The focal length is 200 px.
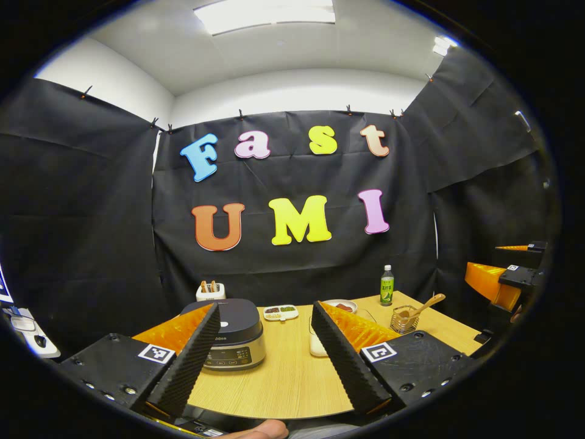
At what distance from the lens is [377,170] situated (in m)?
1.11

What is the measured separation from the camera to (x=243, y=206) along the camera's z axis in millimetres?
1061

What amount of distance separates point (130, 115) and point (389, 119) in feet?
5.93

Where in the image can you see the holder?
(403, 324)

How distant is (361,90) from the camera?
1319 millimetres

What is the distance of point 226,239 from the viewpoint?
1.02 metres

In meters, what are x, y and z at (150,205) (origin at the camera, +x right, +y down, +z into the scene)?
(-0.855, -0.105, 0.947)

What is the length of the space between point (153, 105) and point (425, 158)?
2.47 metres

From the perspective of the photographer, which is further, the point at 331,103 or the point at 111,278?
the point at 331,103

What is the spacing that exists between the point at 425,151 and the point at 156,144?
1.87 m

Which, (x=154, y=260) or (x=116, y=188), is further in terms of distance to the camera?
(x=154, y=260)

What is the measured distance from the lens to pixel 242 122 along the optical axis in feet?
3.77

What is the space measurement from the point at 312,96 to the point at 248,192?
115.5 centimetres

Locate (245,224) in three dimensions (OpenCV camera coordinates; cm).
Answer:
(-25.9, 3.2, 104.7)

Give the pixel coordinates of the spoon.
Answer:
(428, 303)

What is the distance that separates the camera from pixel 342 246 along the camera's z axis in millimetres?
1058

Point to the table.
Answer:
(284, 378)

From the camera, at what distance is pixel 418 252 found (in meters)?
0.96

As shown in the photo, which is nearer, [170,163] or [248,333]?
[248,333]

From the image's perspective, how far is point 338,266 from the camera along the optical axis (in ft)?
3.42
